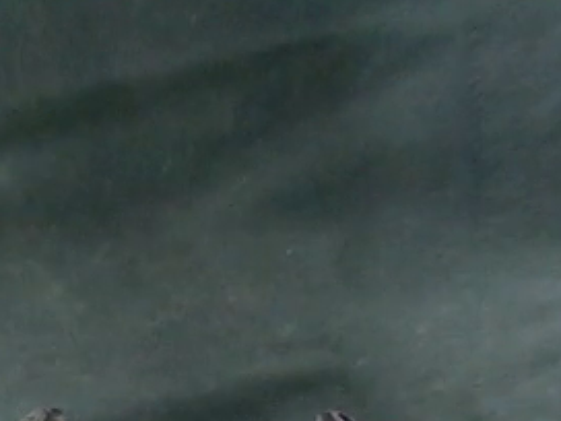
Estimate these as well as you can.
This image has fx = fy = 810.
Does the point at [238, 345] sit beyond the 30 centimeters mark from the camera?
No.
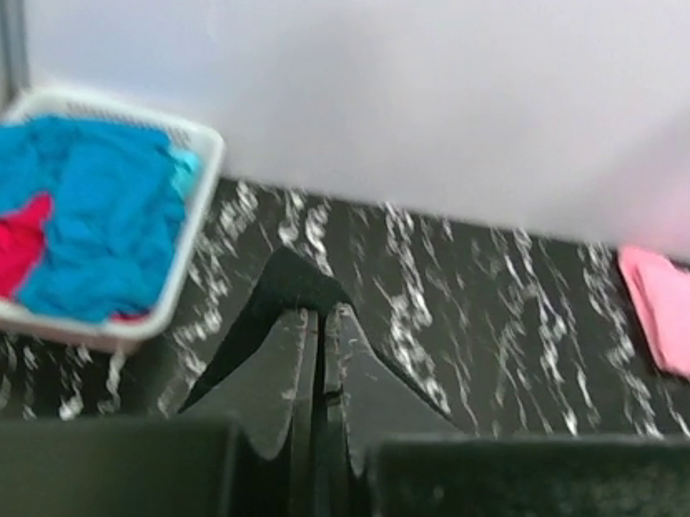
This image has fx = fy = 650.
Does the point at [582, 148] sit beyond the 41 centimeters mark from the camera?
Yes.
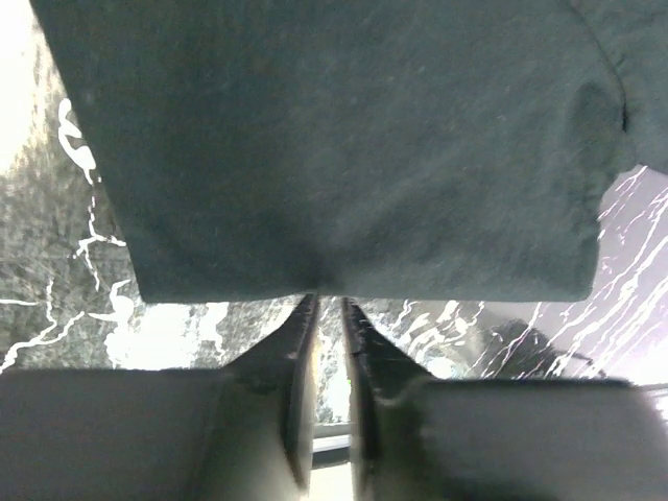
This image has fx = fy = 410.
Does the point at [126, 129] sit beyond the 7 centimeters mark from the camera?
Yes.
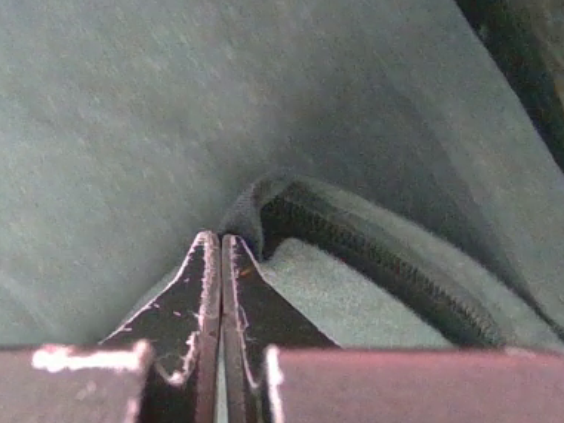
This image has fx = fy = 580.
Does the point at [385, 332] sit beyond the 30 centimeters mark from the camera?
No.
